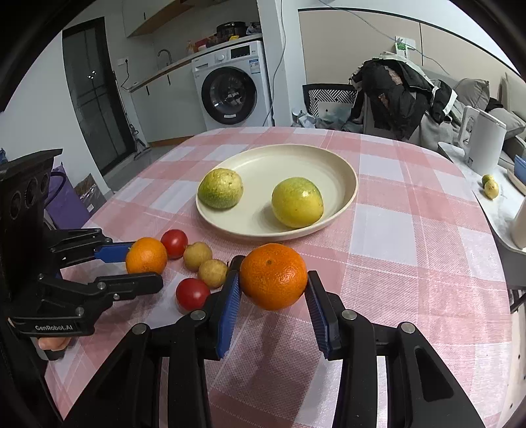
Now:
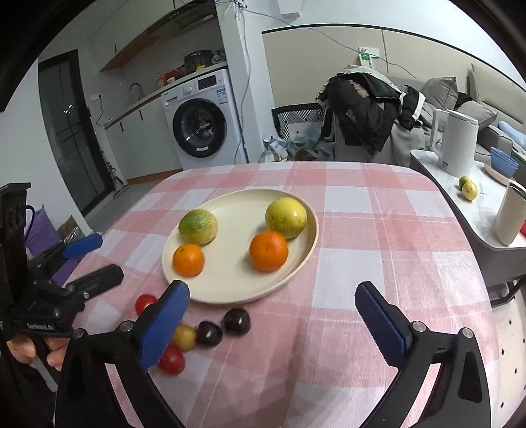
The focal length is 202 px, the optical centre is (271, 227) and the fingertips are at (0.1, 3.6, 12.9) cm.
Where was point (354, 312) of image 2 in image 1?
[388, 263]
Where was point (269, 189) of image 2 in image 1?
[307, 146]
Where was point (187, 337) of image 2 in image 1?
[218, 272]
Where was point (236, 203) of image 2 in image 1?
[272, 156]
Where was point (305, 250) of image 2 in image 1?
[342, 202]
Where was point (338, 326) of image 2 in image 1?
[373, 274]
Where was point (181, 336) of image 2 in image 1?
[212, 271]
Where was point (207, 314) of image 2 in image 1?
[240, 250]
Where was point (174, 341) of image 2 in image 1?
[202, 276]
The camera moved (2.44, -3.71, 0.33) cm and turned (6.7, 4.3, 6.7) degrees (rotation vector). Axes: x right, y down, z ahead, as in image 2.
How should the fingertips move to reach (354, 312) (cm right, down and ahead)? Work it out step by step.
Match in image 1: (388, 263)
Lens distortion: too large to triangulate
Depth by eye: about 16.1 cm
Right of the camera: about 7.6 cm
Down from the camera: about 7.7 cm
Offset = (right, down, depth) - fingertips = (7.6, 7.7, 16.1) - (0.1, 3.6, 12.9) = (7.5, 4.1, 3.2) cm
Between the fingers? no
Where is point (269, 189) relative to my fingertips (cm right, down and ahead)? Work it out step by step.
Match in image 1: (307, 146)
Lens distortion: too large to triangulate
Depth by eye: about 30.1 cm
Right of the camera = (x - centre x) * depth / focal length = (269 - 271) * 30.1 / 202 = -0.3 cm
Down from the camera = (y - centre y) * depth / focal length = (189 - 227) * 30.1 / 202 = -5.7 cm
Offset = (right, down, depth) - fingertips = (-0.3, -5.7, 30.1) - (0.1, 3.6, 12.9) = (-0.4, -9.3, 17.2) cm
Between the fingers? no
